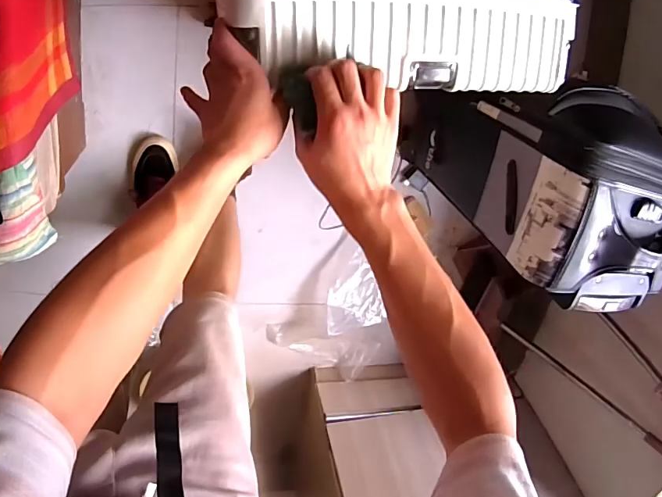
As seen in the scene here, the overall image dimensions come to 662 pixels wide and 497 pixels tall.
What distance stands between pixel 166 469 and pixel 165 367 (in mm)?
200

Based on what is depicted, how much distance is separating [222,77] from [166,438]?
0.416 meters

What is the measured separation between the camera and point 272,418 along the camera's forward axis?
1.548m

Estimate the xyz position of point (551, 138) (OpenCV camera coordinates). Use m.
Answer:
(0.330, -0.152, 0.641)

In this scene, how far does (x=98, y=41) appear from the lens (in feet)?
2.995

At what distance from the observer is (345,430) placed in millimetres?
1339

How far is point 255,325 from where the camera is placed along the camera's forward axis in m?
1.416

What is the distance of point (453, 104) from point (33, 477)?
884 mm

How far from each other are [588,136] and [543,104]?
0.292 ft

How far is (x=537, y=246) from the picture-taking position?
2.165 feet

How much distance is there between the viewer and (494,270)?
1473 millimetres

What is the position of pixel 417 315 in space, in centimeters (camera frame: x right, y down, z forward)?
(7.4, 5.7, 39.7)

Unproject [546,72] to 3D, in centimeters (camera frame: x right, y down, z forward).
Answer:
(25.8, -19.4, 49.1)

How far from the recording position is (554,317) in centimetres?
151.1

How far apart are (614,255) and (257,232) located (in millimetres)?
891

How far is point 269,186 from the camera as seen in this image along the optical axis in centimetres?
119.4

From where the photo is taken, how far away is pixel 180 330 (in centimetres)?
72.4
